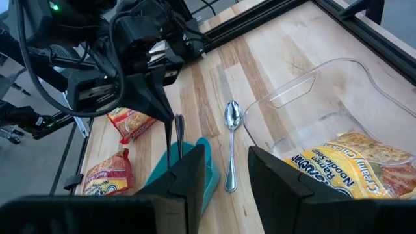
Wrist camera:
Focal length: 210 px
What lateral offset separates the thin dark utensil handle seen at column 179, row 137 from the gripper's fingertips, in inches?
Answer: To be in line with the thin dark utensil handle seen at column 179, row 137, the fingertips should slide 2.4 in left.
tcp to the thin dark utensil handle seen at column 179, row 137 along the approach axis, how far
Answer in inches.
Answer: To be level with the thin dark utensil handle seen at column 179, row 137, the gripper must still advance 9.2 in.
